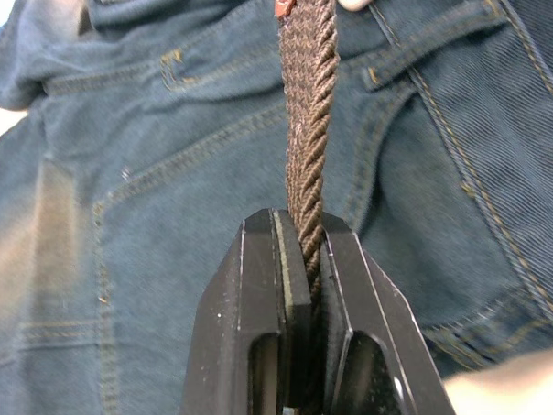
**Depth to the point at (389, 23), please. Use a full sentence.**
The camera is separated from the point at (389, 23) by 14.6 cm.

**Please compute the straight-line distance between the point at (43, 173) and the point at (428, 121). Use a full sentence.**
Measured in 3D, the distance from the point at (43, 173) to the point at (428, 121) is 27.5 cm.

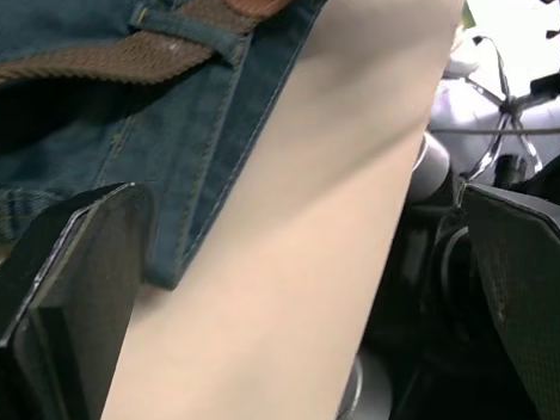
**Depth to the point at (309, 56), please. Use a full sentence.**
The camera is separated from the point at (309, 56) by 25.0 cm.

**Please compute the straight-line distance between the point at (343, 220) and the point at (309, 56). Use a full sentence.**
Measured in 3D, the distance from the point at (343, 220) to the point at (309, 56) is 9.0 cm.

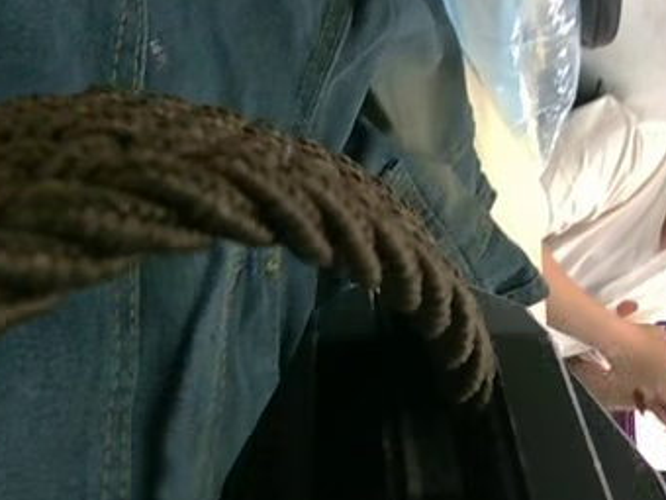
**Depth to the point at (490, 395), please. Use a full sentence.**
The camera is separated from the point at (490, 395) by 6.7 cm.

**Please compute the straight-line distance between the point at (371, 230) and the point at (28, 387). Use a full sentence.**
Measured in 3D, the distance from the point at (371, 230) to the point at (28, 387) is 11.5 cm.

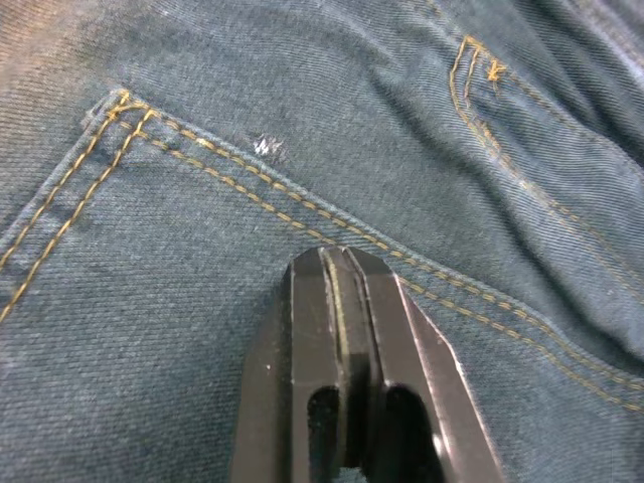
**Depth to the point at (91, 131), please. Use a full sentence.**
The camera is separated from the point at (91, 131) by 9.0 cm.

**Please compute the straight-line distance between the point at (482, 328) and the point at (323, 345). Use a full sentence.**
Measured in 3D, the distance from the point at (482, 328) to the point at (323, 345) is 5.9 cm.

